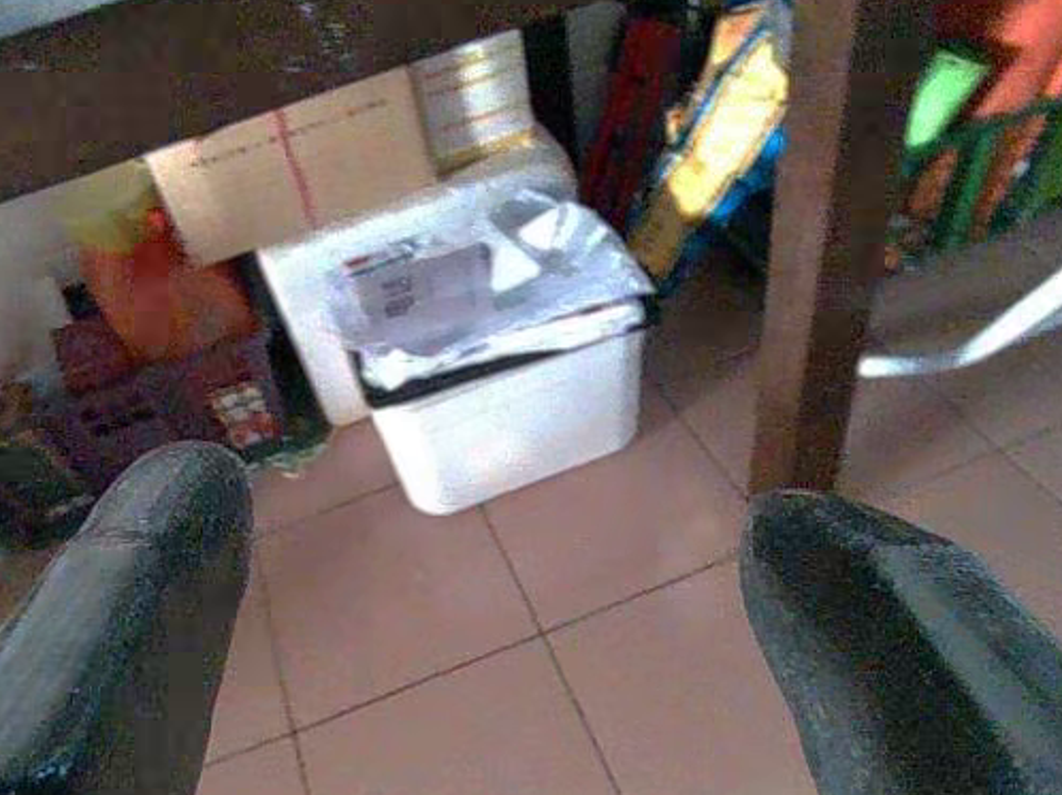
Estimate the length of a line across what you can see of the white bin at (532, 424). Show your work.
Actual size ≈ 29.5 cm
Edges: (395, 466), (639, 393)
Size in the image = sqrt((639 - 395)^2 + (466 - 393)^2) = 255 px
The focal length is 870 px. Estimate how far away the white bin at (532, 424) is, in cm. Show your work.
Depth = focal length * actual size / size in the image = 870 * 29.5 / 255 = 100.6 cm
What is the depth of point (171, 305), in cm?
104.3
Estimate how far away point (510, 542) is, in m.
1.028
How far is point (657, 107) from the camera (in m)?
1.157
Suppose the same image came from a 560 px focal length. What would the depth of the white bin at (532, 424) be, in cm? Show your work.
Depth = focal length * actual size / size in the image = 560 * 29.5 / 255 = 64.8 cm
